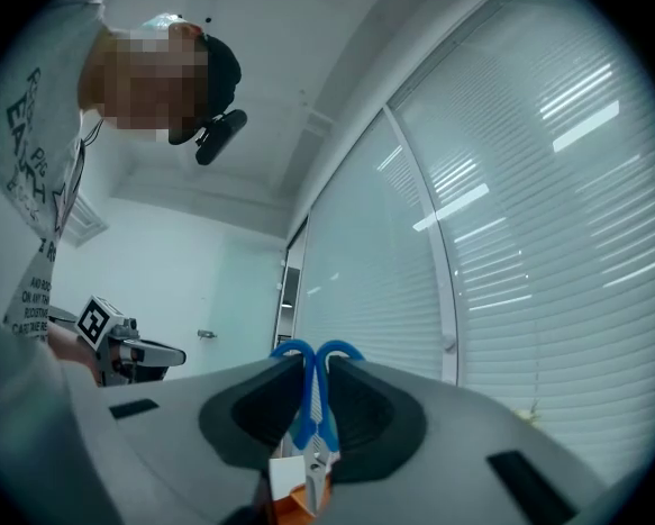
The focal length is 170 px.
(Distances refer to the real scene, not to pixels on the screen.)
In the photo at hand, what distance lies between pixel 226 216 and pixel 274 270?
1.187 meters

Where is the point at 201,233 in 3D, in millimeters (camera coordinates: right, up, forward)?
(-1751, 427, 2005)

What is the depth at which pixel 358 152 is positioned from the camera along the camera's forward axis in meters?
1.021

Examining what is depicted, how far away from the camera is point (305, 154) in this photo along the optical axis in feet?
7.600

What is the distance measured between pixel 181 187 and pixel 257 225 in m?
1.534

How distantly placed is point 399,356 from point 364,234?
1.699 feet

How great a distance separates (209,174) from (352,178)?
2.840 m

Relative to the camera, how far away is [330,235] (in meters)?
1.095

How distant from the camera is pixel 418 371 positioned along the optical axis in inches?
14.02

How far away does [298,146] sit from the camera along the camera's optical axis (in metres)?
2.194

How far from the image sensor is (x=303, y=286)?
4.265 feet

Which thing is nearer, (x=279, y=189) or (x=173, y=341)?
(x=173, y=341)

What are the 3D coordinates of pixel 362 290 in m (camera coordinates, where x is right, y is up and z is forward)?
(0.140, -0.112, 0.666)

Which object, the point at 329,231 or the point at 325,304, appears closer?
the point at 325,304

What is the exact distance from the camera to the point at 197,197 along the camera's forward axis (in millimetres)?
2227

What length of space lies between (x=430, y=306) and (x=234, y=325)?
6.984 ft

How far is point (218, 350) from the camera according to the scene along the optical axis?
1.648 metres

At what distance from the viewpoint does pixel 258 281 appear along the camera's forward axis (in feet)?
7.091

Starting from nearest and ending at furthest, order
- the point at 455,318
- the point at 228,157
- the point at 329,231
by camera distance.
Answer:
the point at 455,318 → the point at 329,231 → the point at 228,157

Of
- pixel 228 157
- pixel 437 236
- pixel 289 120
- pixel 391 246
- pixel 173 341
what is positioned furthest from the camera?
pixel 228 157

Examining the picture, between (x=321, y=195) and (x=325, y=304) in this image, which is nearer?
(x=325, y=304)

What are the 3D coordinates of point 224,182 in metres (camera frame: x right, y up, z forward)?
(-1.791, 1.423, 2.526)

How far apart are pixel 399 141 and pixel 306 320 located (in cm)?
113.9
